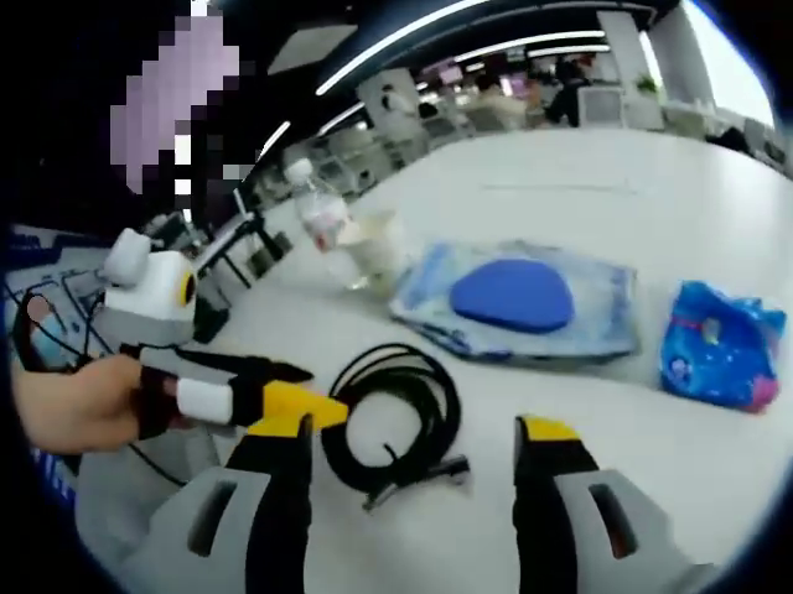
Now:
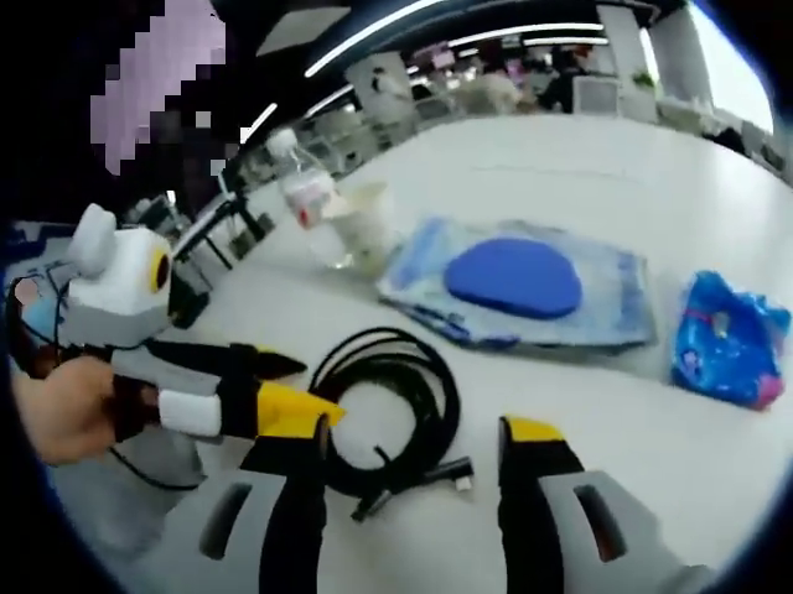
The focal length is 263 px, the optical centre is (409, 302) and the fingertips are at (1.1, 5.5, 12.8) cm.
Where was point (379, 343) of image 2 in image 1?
[391, 357]
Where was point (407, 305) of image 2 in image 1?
[416, 322]
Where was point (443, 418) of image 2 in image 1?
[445, 421]
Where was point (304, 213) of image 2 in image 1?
[321, 238]
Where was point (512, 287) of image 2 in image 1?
[510, 305]
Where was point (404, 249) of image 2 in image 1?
[413, 272]
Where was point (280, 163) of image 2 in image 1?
[295, 185]
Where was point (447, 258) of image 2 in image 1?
[453, 279]
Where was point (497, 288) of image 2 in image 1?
[497, 306]
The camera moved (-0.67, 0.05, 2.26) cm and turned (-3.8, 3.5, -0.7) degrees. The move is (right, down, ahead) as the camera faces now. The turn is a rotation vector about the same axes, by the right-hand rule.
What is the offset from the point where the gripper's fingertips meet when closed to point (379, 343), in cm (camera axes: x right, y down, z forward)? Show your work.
Same point in image 1: (391, 357)
Lens distortion: small
With the camera's turn undone = (391, 357) rotated by (3.8, -3.5, 0.7) degrees = (375, 339)
Parallax in x = 375 - 379 = -4 px, too small to triangulate
Estimated depth: about 19.1 cm
Right of the camera = (x - centre x) * depth / focal length = (379 - 409) * 19.1 / 263 = -2.2 cm
Down from the camera = (y - centre y) * depth / focal length = (343 - 302) * 19.1 / 263 = 3.0 cm
From the fingertips = (right, down, depth) - fingertips = (-2.2, 3.0, 19.1) - (1.1, 5.5, 12.8) = (-3.3, -2.5, 6.3) cm
Is that point where the fingertips would close? no
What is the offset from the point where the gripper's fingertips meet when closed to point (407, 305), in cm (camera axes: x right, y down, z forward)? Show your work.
Same point in image 1: (416, 322)
Lens distortion: small
With the camera's turn undone = (416, 322) rotated by (3.8, -3.5, 0.7) degrees = (400, 305)
Parallax in x = 400 - 407 = -7 px, too small to triangulate
Estimated depth: about 21.3 cm
Right of the camera = (x - centre x) * depth / focal length = (407 - 409) * 21.3 / 263 = -0.2 cm
Down from the camera = (y - centre y) * depth / focal length = (305 - 302) * 21.3 / 263 = 0.2 cm
From the fingertips = (right, down, depth) - fingertips = (-0.2, 0.2, 21.3) - (1.1, 5.5, 12.8) = (-1.3, -5.3, 8.5) cm
Is that point where the fingertips would close? no
